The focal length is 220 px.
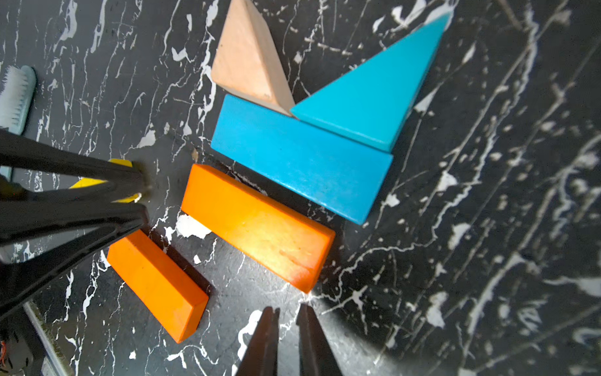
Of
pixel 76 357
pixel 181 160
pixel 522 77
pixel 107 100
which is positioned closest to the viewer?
pixel 522 77

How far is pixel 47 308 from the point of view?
0.736ft

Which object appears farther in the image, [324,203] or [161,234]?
[161,234]

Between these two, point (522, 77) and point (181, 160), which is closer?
point (522, 77)

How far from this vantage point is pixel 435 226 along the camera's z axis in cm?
9.6

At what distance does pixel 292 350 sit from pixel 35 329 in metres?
0.331

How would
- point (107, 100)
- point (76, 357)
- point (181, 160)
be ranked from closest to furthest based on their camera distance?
point (181, 160) → point (107, 100) → point (76, 357)

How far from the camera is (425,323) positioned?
0.096 m

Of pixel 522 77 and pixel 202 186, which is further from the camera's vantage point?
pixel 202 186

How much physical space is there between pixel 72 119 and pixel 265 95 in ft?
0.777

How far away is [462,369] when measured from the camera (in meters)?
0.092

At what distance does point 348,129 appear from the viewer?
0.080m

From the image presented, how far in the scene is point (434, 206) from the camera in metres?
0.096

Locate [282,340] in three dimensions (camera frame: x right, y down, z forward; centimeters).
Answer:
(-1.0, 7.9, 12.1)

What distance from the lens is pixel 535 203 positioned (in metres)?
0.085

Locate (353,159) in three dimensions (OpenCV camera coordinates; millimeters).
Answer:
(22, -11, 92)

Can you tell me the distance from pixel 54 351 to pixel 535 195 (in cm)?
41.1

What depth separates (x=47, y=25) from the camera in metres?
0.220

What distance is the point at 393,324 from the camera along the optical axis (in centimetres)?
10.1

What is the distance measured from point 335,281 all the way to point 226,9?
0.162 m

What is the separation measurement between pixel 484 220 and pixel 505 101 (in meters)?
0.043

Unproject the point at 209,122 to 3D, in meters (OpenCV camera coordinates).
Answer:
(-0.059, -0.039, 0.140)

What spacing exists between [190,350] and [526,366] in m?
0.177
